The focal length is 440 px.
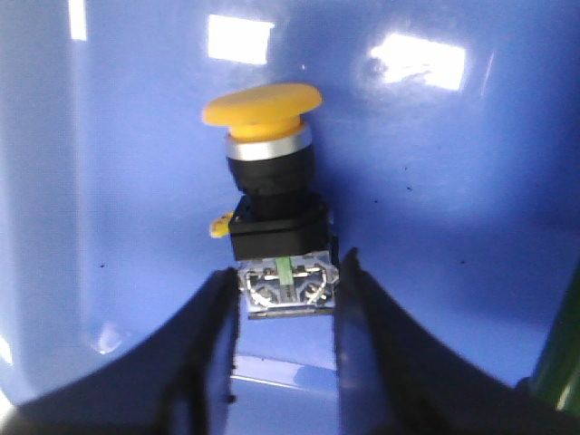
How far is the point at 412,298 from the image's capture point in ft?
0.587

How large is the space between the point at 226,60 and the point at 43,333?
13.7 cm

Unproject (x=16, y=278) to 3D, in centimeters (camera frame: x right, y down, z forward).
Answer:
(-10.7, 3.2, 17.5)

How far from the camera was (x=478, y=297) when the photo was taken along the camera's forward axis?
0.174 meters

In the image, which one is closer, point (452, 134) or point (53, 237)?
point (452, 134)

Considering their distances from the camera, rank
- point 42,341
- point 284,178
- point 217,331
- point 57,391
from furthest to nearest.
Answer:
point 42,341 > point 284,178 > point 217,331 > point 57,391

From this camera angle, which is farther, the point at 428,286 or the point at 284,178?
the point at 428,286

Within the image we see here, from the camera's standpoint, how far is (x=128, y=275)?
19.1 cm

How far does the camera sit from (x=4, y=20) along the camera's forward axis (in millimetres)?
141

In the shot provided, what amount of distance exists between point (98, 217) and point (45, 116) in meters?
0.044

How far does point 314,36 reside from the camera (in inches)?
5.91

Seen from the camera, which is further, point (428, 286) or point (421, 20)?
point (428, 286)

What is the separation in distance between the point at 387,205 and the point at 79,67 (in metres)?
0.123

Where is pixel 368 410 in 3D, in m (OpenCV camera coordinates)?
(0.015, 0.042, 0.088)

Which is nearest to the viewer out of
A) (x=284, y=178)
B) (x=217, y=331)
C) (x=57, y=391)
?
(x=57, y=391)

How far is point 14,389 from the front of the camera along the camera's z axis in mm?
190

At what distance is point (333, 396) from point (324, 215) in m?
0.096

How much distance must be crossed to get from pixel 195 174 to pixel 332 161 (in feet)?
0.174

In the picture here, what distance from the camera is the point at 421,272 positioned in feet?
0.570

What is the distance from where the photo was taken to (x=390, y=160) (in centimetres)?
16.2

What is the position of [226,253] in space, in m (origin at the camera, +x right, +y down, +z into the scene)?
(-0.027, 0.023, 0.182)

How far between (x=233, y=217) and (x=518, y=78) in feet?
0.344

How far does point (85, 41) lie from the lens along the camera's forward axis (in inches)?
6.22
